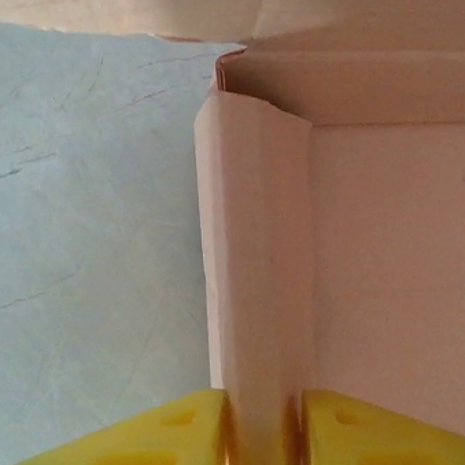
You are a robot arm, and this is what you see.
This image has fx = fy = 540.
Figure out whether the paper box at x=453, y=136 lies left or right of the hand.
Right
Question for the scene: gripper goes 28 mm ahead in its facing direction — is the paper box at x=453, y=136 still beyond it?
Yes
